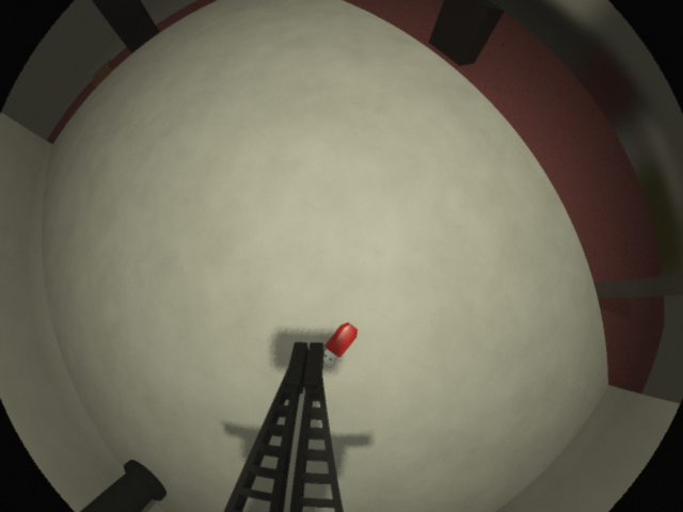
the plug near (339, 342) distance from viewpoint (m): 0.189
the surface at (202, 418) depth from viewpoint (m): 0.182
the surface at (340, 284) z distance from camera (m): 0.205
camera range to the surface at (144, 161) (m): 0.219
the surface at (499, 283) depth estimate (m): 0.208
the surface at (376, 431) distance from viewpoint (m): 0.187
